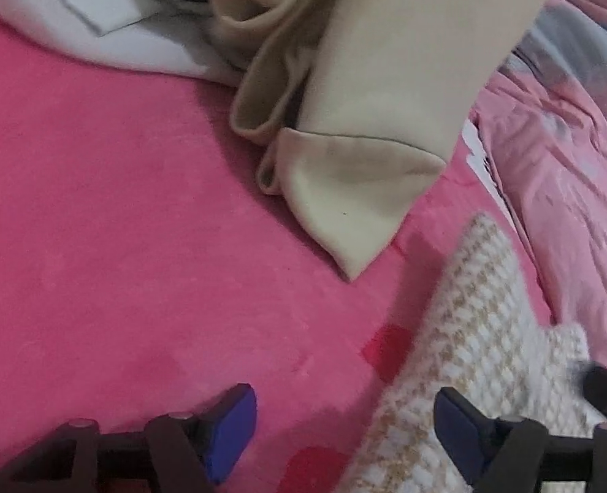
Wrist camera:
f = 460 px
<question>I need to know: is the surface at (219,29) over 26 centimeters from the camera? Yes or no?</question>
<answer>No</answer>
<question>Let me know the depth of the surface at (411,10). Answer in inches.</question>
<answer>~6.9 inches</answer>
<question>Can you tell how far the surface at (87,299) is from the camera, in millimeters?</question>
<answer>~123 millimeters</answer>
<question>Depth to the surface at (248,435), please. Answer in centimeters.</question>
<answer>~12.6 centimeters</answer>
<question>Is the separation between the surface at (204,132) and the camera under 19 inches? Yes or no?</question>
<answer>Yes</answer>
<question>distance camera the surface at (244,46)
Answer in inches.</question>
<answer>~7.9 inches</answer>
